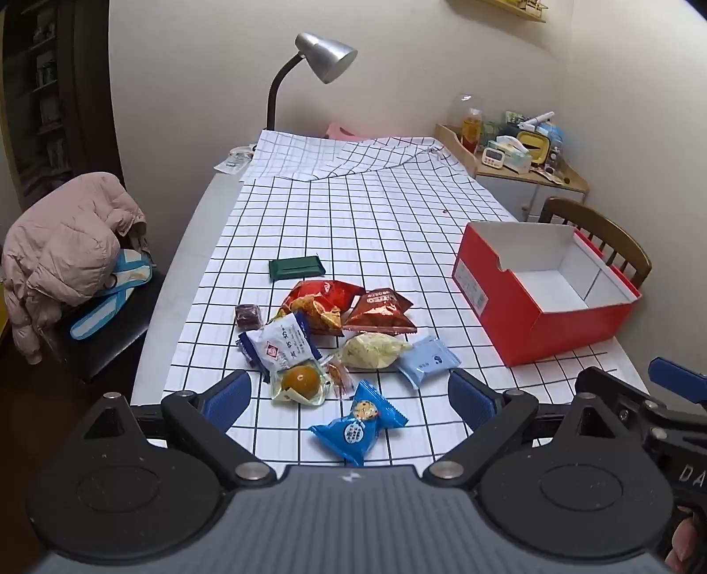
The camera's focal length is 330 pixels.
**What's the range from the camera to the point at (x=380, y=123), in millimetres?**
Looks like 1144 mm.

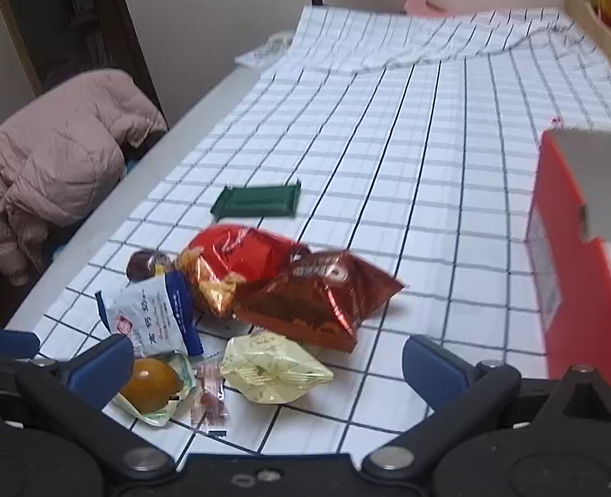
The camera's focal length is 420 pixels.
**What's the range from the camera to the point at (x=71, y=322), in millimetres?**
Looks like 351 mm.

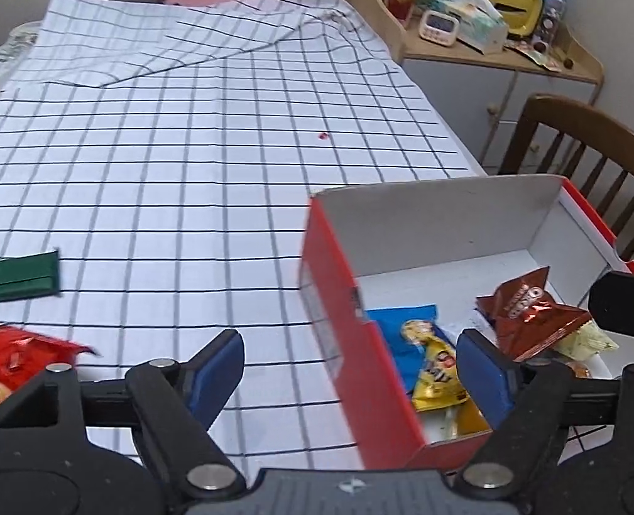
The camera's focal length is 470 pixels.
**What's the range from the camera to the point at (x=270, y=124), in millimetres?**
Looks like 624 mm.

